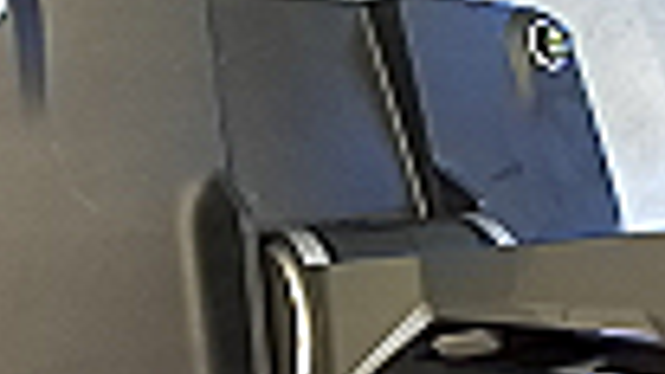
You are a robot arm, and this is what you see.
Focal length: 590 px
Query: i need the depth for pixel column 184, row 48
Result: 460 mm
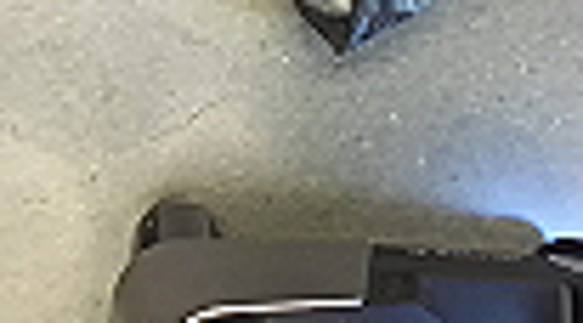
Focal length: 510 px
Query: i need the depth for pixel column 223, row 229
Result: 635 mm
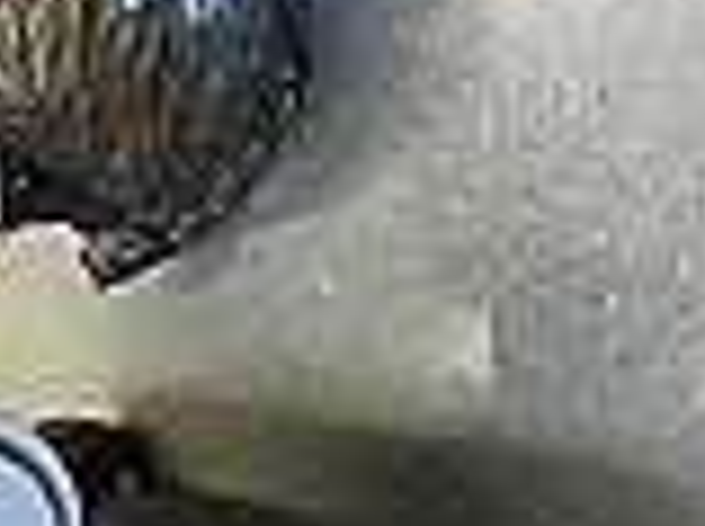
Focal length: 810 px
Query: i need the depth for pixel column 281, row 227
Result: 601 mm
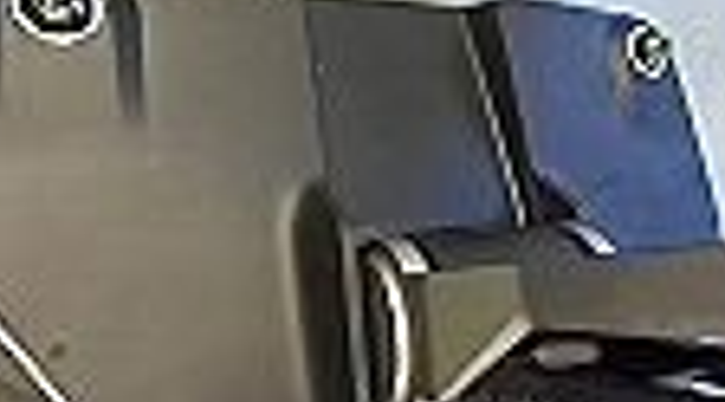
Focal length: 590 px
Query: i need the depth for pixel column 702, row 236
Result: 562 mm
